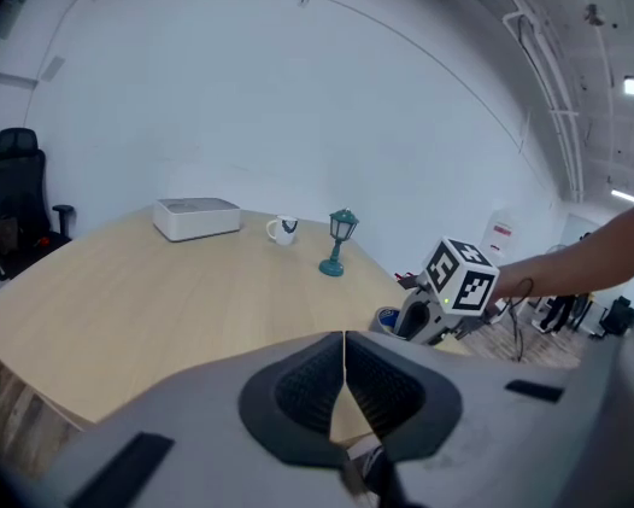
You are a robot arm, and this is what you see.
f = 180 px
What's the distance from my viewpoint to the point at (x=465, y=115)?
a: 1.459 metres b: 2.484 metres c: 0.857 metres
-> c
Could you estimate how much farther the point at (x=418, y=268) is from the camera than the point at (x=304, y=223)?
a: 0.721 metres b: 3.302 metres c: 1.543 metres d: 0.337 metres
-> d
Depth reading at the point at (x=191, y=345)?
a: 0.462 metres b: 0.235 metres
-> b
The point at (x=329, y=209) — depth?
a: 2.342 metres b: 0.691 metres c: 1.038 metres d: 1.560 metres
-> c
